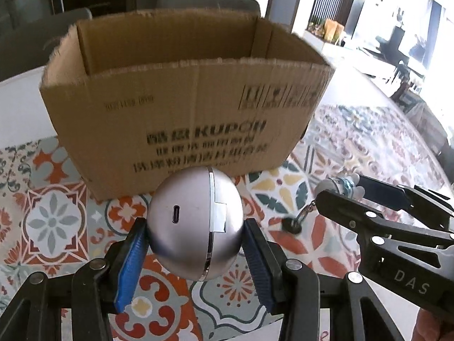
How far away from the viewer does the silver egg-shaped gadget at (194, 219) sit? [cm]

10.3cm

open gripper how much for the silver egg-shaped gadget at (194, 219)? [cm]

4.9cm

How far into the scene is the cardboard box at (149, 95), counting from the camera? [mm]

130mm

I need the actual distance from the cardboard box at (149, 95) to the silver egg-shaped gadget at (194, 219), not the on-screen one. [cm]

8.0cm

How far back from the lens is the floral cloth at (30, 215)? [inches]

8.0in

